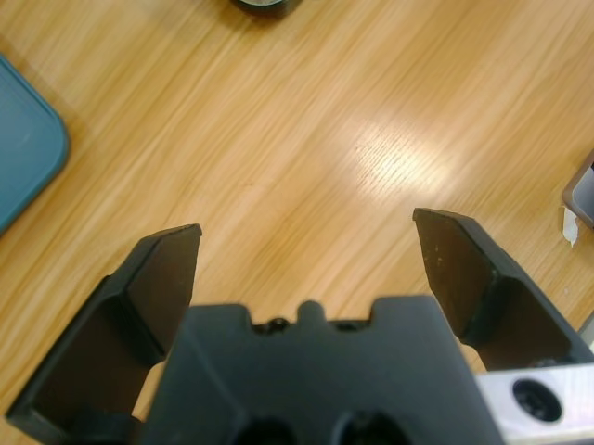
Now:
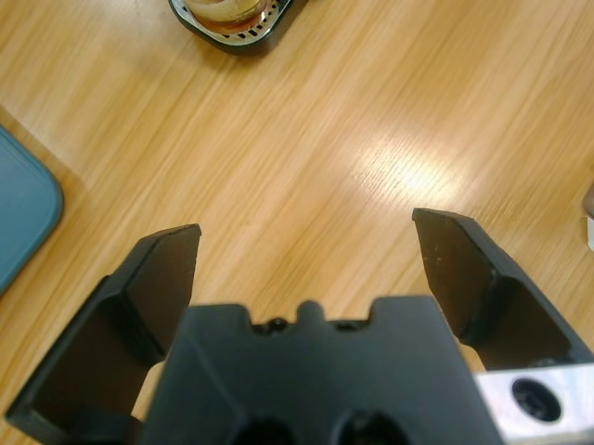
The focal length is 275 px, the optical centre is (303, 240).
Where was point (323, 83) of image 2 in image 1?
[336, 54]
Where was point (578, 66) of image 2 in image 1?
[574, 66]
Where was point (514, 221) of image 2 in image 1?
[499, 205]
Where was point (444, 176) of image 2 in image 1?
[440, 157]
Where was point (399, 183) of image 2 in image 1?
[398, 159]
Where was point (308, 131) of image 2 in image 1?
[317, 99]
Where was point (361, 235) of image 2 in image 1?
[359, 205]
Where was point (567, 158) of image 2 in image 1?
[553, 152]
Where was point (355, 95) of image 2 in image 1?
[365, 69]
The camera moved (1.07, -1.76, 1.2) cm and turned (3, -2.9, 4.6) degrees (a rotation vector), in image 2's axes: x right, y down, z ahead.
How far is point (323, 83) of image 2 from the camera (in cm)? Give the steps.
Match in image 1: (336, 54)
Lens distortion: small
Without the rotation = (336, 54) rotated by (-3, 2.9, -4.6) degrees = (335, 71)
Parallax in x = 335 − 323 = 12 px
Pixels from centre = 335 − 303 = 32 px
Depth = (focal length × move right − pixels from centre × move ahead) ÷ parallax = (275 × 1.07 − 32 × 1.2) ÷ 12 = (294.25 − 38.4) ÷ 12 = 255.85 ÷ 12 = 21.3 cm
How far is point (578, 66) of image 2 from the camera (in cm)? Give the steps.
Match in image 1: (574, 66)
Lens distortion: too large to triangulate
Depth ≈ 22.8 cm
